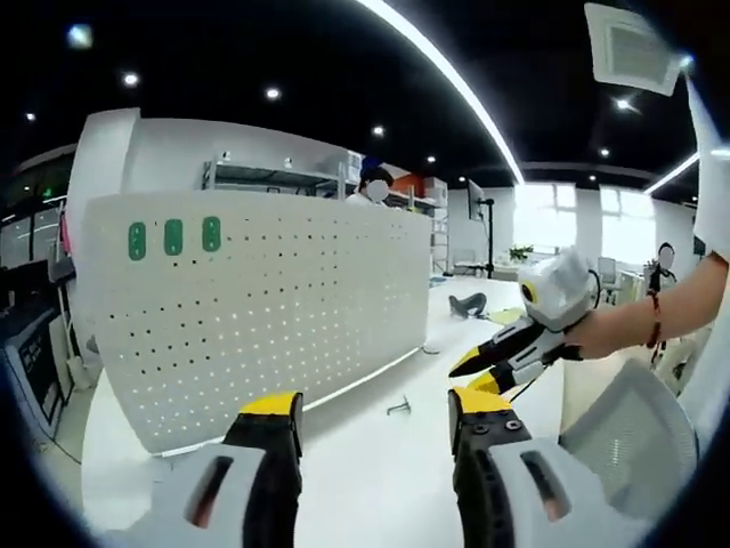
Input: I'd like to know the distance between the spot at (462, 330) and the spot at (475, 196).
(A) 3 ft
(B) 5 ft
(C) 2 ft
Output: (B)
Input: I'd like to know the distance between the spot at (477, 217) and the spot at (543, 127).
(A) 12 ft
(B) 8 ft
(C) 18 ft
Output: (B)
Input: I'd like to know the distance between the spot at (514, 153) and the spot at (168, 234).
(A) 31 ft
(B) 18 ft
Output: (B)
